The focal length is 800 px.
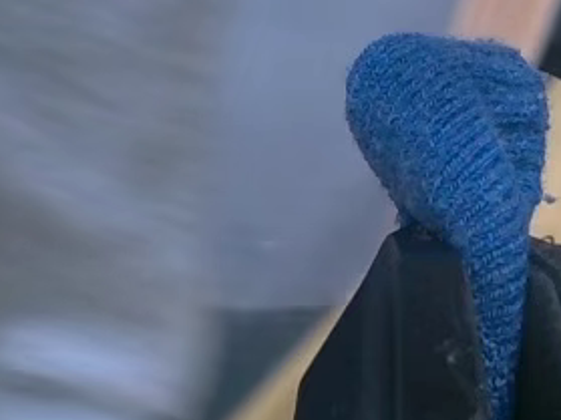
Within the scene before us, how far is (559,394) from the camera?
65 mm

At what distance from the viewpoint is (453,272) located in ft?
0.241

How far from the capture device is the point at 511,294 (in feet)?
0.248

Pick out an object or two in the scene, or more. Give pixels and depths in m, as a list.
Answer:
- blue sock (451, 131): 0.084 m

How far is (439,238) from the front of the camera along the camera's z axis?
3.14 inches

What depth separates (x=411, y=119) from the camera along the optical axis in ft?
0.285

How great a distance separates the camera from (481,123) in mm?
85

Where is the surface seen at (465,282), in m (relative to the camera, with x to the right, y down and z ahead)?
(0.017, 0.007, 0.073)

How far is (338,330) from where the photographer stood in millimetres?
73

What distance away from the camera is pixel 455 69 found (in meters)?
0.091
